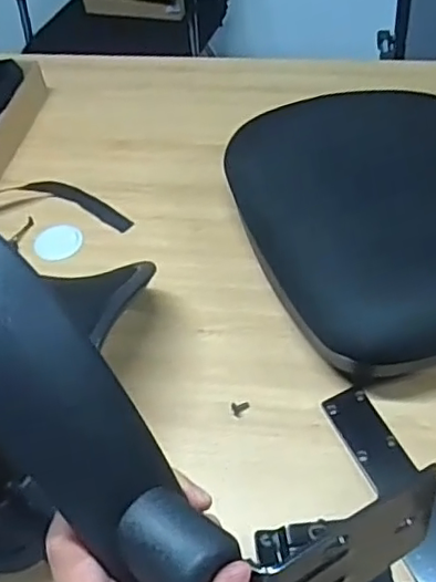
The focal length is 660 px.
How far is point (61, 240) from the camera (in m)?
0.935
